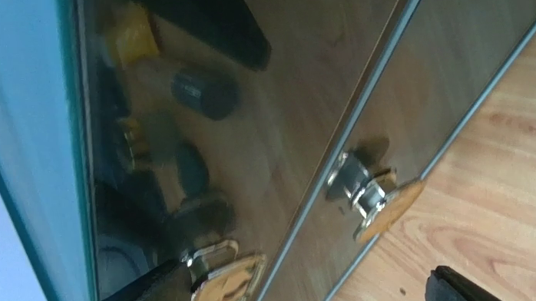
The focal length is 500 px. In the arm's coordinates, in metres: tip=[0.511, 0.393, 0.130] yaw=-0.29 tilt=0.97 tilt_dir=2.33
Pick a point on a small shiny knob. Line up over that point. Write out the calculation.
Small shiny knob: pixel (379, 198)
Where the gripper would land: (511, 181)
Error right in the picture ≈ -0.027 m
Error up in the picture ≈ -0.004 m
Picture right, in the arm's axes = (cos(yaw), sin(yaw)) = (cos(-0.29), sin(-0.29)) = (0.958, -0.286)
Picture up, in the arm's axes = (-sin(yaw), cos(yaw)) = (0.286, 0.958)
Move = error right × picture right + error up × picture up = -0.027 × (0.958, -0.286) + (-0.004) × (0.286, 0.958) = (-0.027, 0.004) m
New position = tip + move = (0.511, 0.393) + (-0.027, 0.004) = (0.484, 0.397) m
Length of the move = √((-0.027)² + 0.004²) = 0.027 m
Lined up before moving (within 0.02 m)? 0.027 ≥ 0.02, so no
